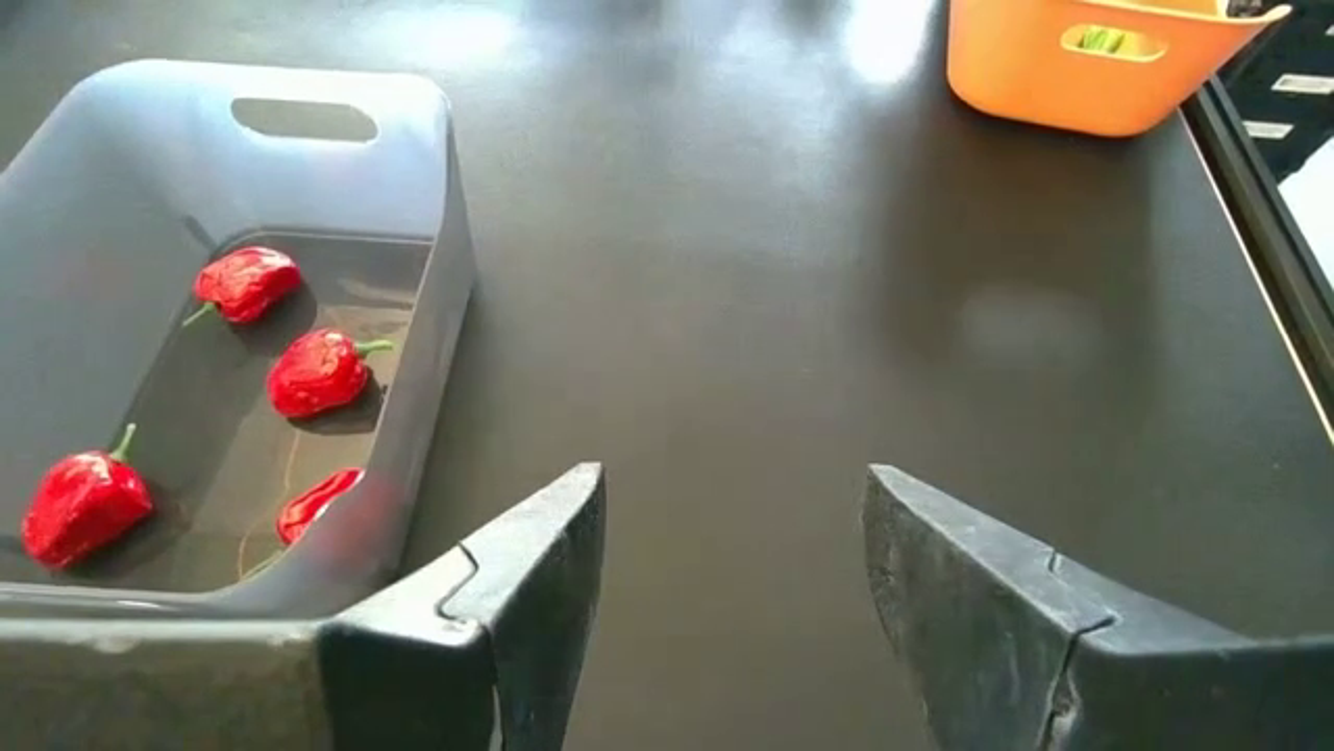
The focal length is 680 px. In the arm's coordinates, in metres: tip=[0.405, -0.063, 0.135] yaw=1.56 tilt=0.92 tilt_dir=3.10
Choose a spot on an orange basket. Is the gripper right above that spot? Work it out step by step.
Orange basket: pixel (1026, 76)
Going straight down, the gripper lands at: (688, 668)
Error right in the image: about 0.179 m
Error up in the image: about 0.286 m
Image right, in the arm's axes = (cos(yaw), sin(yaw)) = (cos(1.56), sin(1.56)) = (0.011, 1.000)
Image up, in the arm's axes = (-sin(yaw), cos(yaw)) = (-1.000, 0.011)
Move = error right * image right + error up * image up = 0.179 * (0.011, 1.000) + 0.286 * (-1.000, 0.011) = (-0.284, 0.182) m
Target = tip + move = (0.405, -0.063) + (-0.284, 0.182) = (0.121, 0.119) m
Length of the move = sqrt((-0.284)^2 + 0.182^2) = 0.337 m
Lined up (within 0.02 m)? 0.337 >= 0.02, so no
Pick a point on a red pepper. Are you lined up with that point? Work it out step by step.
Red pepper: pixel (90, 501)
Going straight down, the gripper lands at: (688, 668)
Error right in the image: about -0.200 m
Error up in the image: about 0.043 m
Image right, in the arm's axes = (cos(yaw), sin(yaw)) = (cos(1.56), sin(1.56)) = (0.011, 1.000)
Image up, in the arm's axes = (-sin(yaw), cos(yaw)) = (-1.000, 0.011)
Move = error right * image right + error up * image up = -0.200 * (0.011, 1.000) + 0.043 * (-1.000, 0.011) = (-0.045, -0.200) m
Target = tip + move = (0.405, -0.063) + (-0.045, -0.200) = (0.360, -0.263) m
Length of the move = sqrt((-0.045)^2 + (-0.200)^2) = 0.205 m
Lined up (within 0.02 m)? 0.205 >= 0.02, so no
